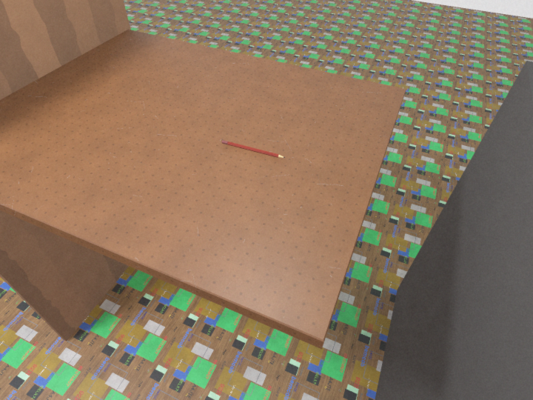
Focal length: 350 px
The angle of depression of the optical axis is 47 deg.
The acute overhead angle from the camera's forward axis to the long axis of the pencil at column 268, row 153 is 70 deg.
